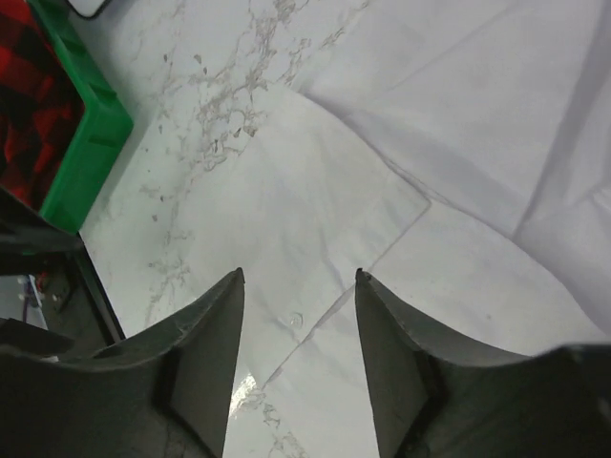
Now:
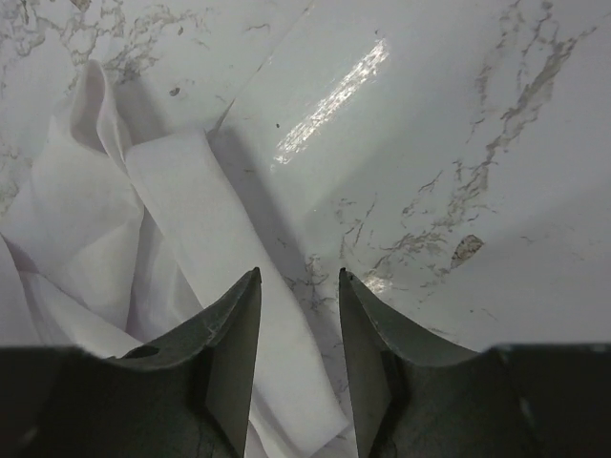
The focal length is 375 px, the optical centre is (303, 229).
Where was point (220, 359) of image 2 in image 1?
on the gripper
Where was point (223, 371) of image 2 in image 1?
on the gripper
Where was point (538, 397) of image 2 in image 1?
on the gripper
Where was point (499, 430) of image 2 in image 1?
on the gripper
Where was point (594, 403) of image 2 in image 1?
on the gripper
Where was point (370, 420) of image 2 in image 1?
on the gripper
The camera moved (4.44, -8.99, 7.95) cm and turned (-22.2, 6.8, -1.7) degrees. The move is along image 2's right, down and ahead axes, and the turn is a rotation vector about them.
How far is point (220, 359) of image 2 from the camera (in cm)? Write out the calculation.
Same point in image 1: it moves with the camera, so can't triangulate
Depth ≈ 7.8 cm
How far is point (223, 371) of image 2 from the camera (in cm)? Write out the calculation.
Same point in image 1: it moves with the camera, so can't triangulate
Depth ≈ 8.1 cm
